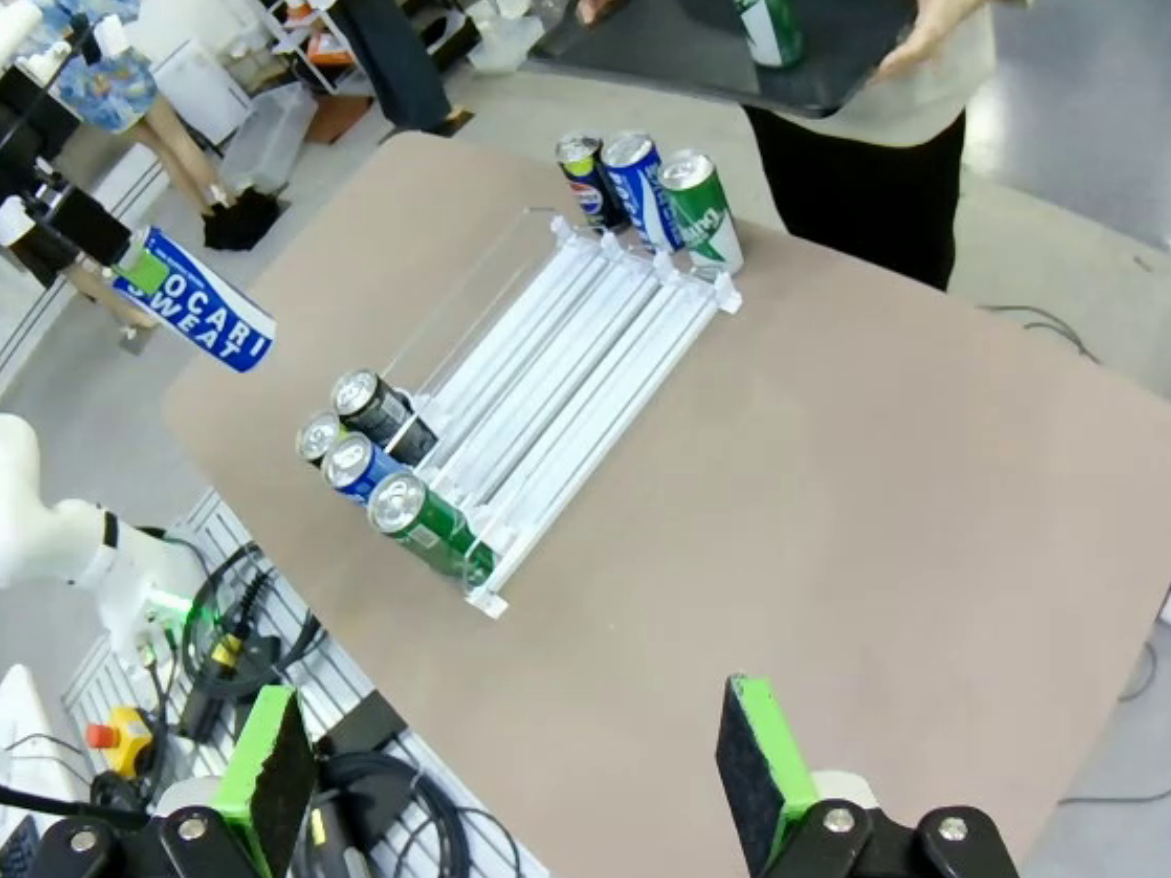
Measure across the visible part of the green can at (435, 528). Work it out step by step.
Physical span ≈ 4.8 cm
Opposite edges: (415, 554), (453, 507)
Span in the image = √((453 − 415)² + (554 − 507)²) = 60 px
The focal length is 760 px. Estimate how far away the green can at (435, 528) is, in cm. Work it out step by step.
Depth = focal length × physical span / span in the image = 760 × 4.8 / 60 = 60.8 cm
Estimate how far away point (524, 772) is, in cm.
58.4
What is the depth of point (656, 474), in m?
0.660
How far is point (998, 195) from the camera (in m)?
1.603
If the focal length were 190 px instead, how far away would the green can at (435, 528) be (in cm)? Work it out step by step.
Depth = focal length × physical span / span in the image = 190 × 4.8 / 60 = 15.2 cm
